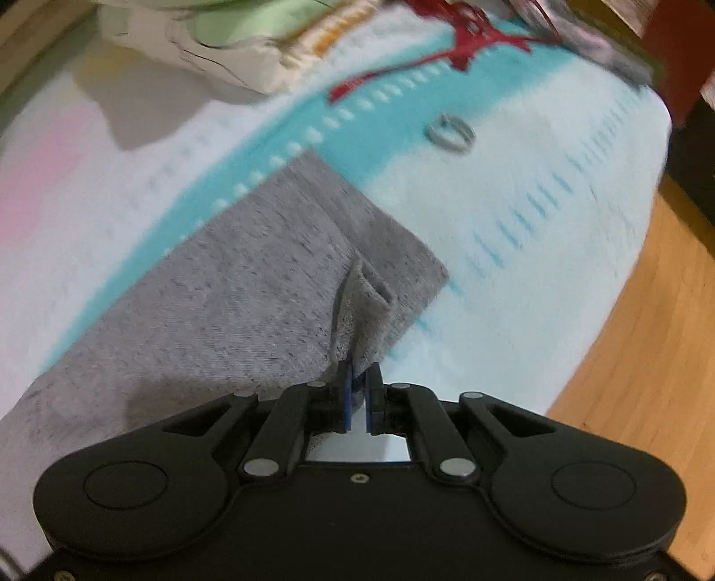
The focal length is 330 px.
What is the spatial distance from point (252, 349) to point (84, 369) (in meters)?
0.151

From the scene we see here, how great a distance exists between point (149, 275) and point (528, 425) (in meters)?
0.238

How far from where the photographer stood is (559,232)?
202 mm

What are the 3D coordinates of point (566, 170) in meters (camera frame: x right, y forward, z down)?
(0.163, 0.216, -0.105)

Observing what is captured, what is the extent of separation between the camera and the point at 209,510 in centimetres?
4.3

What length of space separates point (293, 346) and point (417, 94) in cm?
22.0

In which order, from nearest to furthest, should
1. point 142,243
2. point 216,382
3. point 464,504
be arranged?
point 464,504 → point 216,382 → point 142,243

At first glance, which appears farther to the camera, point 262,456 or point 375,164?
point 375,164

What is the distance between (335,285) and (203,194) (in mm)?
125

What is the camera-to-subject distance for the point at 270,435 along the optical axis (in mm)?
69

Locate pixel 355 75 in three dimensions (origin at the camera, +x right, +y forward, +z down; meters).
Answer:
(-0.007, 0.243, -0.198)

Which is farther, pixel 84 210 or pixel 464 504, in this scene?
pixel 84 210

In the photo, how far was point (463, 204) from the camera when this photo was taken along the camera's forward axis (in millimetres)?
207

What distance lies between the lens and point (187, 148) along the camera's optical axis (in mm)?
231

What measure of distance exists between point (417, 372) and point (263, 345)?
0.089 m

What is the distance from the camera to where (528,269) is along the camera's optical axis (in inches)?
7.65

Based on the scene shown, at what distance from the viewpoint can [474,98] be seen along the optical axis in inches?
9.25

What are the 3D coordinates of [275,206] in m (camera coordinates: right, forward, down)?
(-0.058, 0.208, -0.063)

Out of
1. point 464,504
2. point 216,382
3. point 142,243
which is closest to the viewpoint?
point 464,504

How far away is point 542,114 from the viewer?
0.760 ft

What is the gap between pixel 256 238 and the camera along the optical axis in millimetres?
203

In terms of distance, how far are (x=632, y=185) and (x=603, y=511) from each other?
0.999 ft

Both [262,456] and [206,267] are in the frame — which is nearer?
[262,456]
